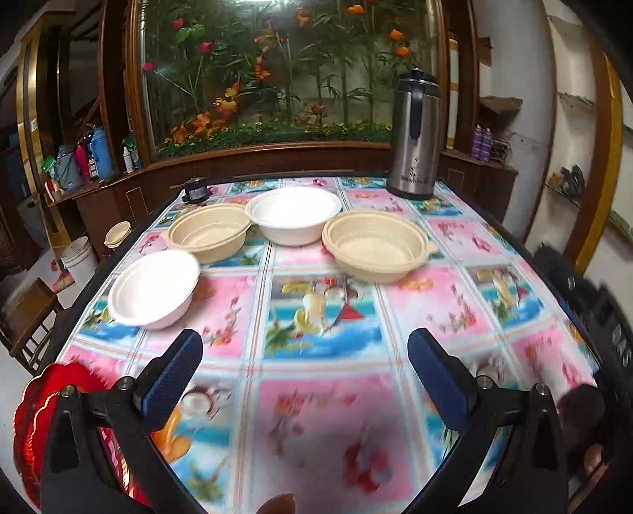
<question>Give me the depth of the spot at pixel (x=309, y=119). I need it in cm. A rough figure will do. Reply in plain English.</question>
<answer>From the viewpoint of this photo, the spot at pixel (x=309, y=119) is 120 centimetres away.</answer>
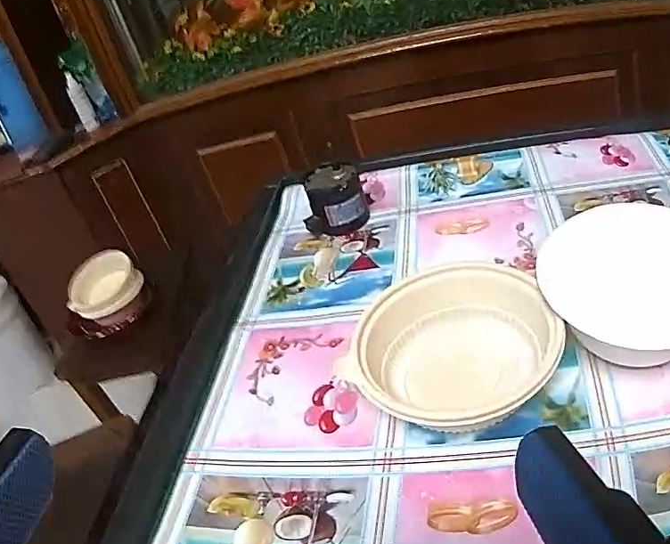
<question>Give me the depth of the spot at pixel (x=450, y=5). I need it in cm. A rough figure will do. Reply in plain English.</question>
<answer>From the viewpoint of this photo, the spot at pixel (x=450, y=5) is 118 centimetres away.</answer>
